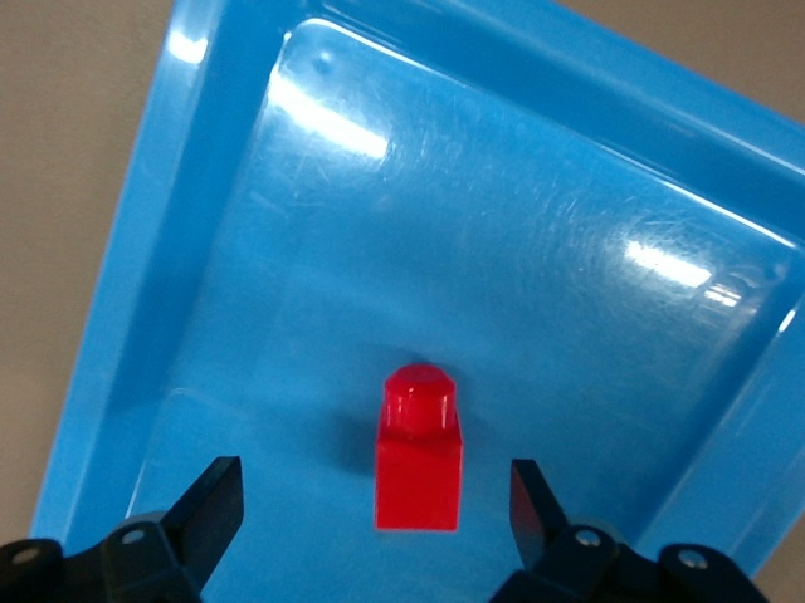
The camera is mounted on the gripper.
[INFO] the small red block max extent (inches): 2.4
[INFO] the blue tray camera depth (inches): 6.9
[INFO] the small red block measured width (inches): 1.2
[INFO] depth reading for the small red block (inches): 6.6
